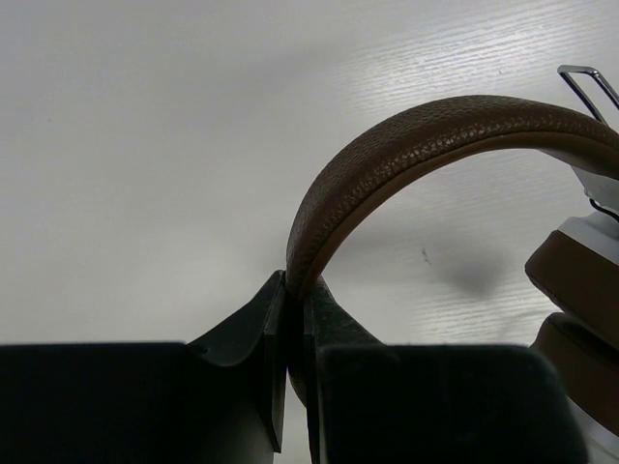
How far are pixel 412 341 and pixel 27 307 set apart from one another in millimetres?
332

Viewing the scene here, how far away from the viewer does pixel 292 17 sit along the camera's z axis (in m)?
0.274

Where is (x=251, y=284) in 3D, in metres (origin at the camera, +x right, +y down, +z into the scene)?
(-0.049, 0.038, 0.305)

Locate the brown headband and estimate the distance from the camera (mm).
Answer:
[435,135], 101 mm

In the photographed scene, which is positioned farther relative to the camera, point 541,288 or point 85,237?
point 85,237

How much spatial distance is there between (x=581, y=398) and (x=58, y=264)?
0.371m

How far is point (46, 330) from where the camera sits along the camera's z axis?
0.331 metres

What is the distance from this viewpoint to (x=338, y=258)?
295 millimetres

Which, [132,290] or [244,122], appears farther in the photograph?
[132,290]

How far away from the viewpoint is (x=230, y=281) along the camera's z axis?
0.307 meters

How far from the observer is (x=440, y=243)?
0.285m

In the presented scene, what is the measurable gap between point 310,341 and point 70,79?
32.6 cm

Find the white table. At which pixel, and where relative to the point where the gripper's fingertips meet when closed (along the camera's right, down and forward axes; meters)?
(145, 145), offset (-0.126, -0.089, 0.149)

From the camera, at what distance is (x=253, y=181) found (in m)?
0.294

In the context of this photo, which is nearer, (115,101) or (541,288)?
(541,288)

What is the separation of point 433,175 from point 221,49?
7.28 inches

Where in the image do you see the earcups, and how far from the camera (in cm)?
(580, 280), 14.9 cm

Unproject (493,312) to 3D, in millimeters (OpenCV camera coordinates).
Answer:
(139, 58, 288)

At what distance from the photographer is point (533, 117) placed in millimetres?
102

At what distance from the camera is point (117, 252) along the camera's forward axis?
314mm
